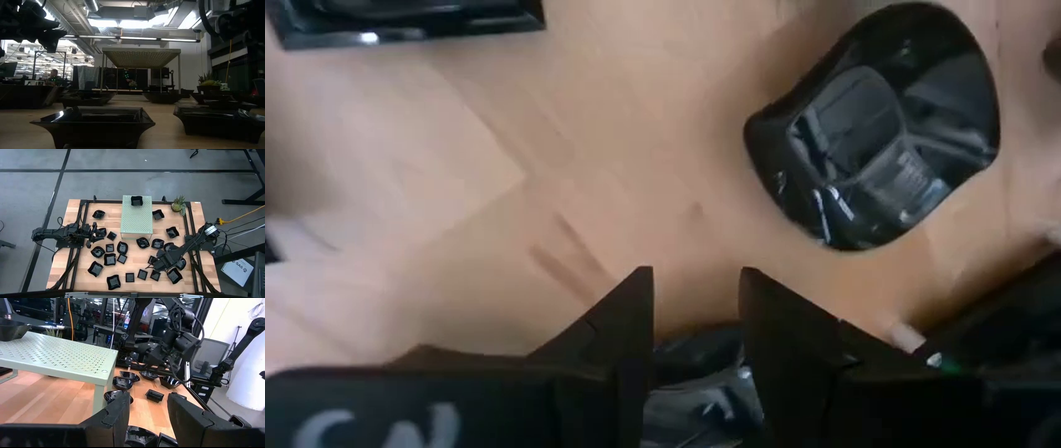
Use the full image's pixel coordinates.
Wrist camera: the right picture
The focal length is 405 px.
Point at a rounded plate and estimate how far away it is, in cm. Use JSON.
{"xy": [875, 125], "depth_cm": 13.3}
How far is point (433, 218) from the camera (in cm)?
14.0
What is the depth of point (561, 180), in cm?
14.6
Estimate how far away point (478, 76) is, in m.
0.124
